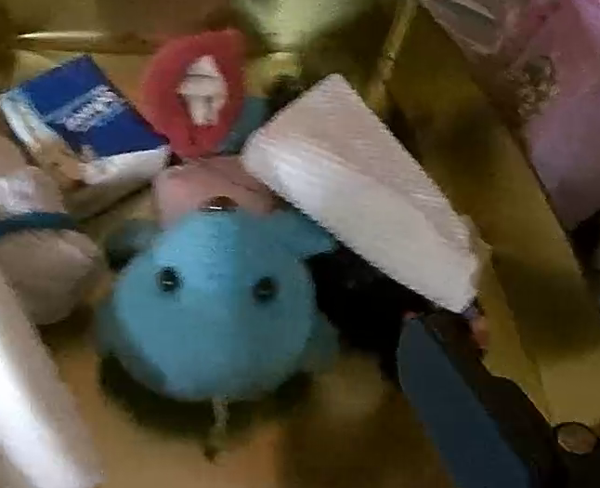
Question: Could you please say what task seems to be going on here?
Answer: Possibly picking or sorting mixed items

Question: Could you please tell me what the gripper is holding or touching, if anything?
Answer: The gripper does not clearly appear to be holding or touching anything.

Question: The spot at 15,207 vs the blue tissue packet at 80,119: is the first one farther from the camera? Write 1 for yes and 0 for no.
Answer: 0

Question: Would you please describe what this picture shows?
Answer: A slightly blurry view shows a blue plush toy with dark eyes among assorted items, including a white block-like object, a blue and white packet and a red item with a white center.

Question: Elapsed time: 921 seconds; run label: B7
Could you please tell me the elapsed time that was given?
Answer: The elapsed time given is 921 seconds.

